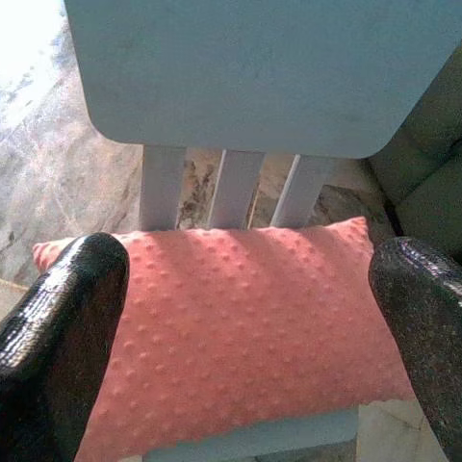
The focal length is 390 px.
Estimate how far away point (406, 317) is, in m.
0.09
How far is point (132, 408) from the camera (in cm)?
34.9
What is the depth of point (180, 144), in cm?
39.3
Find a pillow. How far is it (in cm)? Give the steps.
Location: (251, 326)
Edges: (202, 230), (244, 424)
Size in the image = sqrt((244 - 202)^2 + (424 - 230)^2) = 198 px
Physical size: about 21.0 cm
Distance from the camera = focal length * physical size / size in the image = 390 * 21.0 / 198 = 41.4 cm
